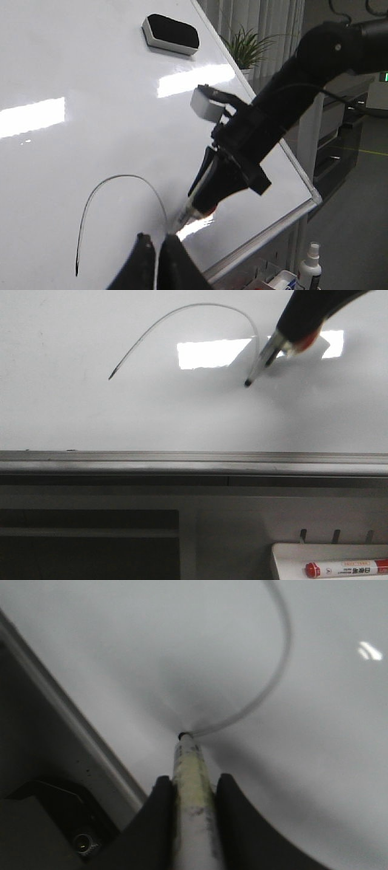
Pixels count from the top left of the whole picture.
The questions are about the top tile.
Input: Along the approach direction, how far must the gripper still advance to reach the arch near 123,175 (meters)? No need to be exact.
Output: 0.35 metres
